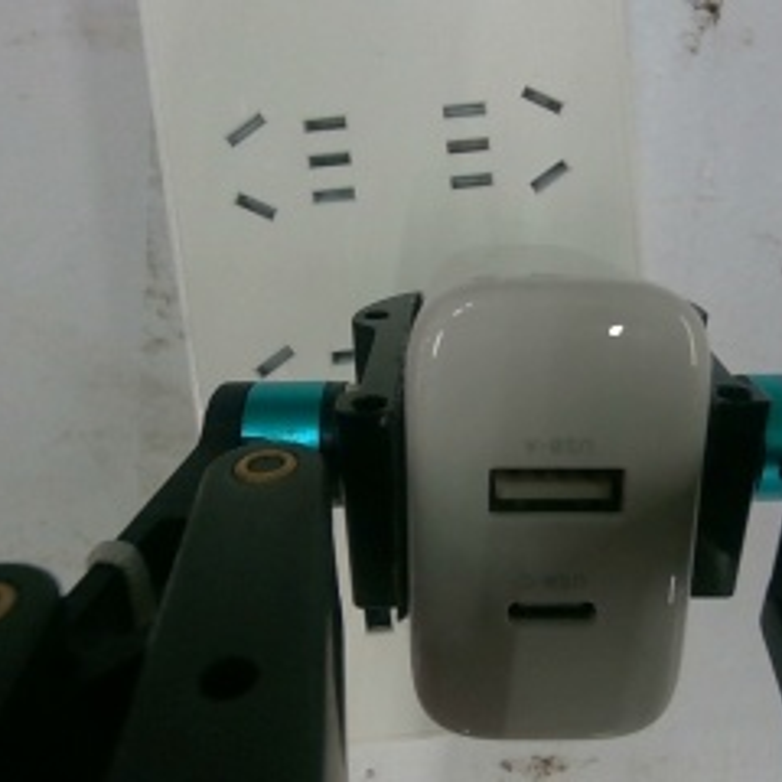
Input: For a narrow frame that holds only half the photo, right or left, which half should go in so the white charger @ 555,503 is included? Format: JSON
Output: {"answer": "right"}
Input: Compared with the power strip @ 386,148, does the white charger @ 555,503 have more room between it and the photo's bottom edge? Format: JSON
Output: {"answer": "no"}
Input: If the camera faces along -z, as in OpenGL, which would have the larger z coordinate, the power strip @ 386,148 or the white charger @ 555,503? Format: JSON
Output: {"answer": "the white charger"}
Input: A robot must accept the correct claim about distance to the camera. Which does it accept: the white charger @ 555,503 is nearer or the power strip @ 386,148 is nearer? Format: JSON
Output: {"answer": "the white charger is nearer"}
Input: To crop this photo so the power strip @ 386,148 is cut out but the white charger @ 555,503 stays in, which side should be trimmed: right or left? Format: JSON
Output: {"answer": "left"}
